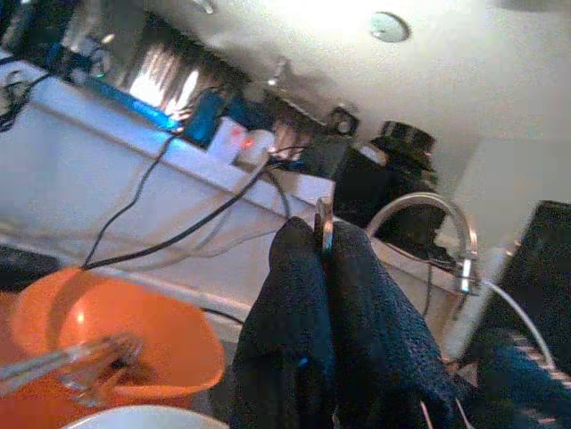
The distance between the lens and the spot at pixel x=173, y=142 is 47.7 centimeters.
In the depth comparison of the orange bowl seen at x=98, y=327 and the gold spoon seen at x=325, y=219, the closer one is the gold spoon.
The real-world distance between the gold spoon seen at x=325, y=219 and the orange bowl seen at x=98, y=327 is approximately 38.3 centimeters.
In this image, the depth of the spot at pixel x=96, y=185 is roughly 46.9 centimeters.
